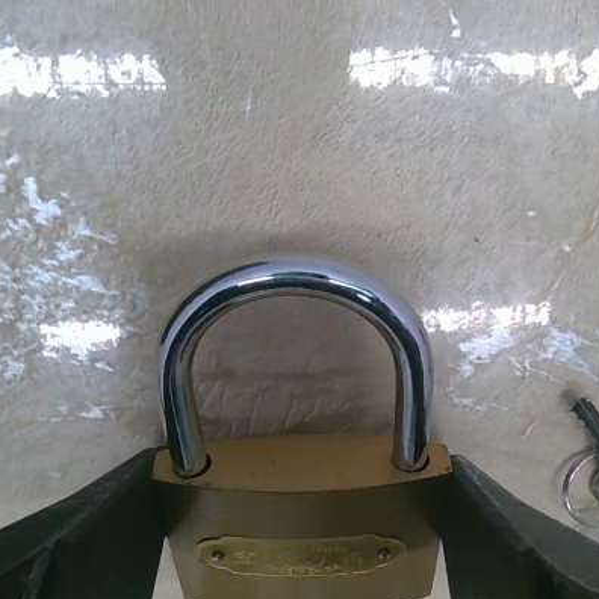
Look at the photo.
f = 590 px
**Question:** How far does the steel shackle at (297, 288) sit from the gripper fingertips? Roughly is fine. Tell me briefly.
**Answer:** Distance is 0.05 m.

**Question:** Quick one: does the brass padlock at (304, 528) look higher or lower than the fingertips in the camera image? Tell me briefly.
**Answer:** In the camera image, the brass padlock at (304, 528) appears lower than the fingertips.

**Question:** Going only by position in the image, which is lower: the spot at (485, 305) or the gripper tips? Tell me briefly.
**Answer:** In the image, the gripper tips appear lower than the spot at (485, 305).

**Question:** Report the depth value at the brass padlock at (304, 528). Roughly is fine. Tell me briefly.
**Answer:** About 0.13 m.

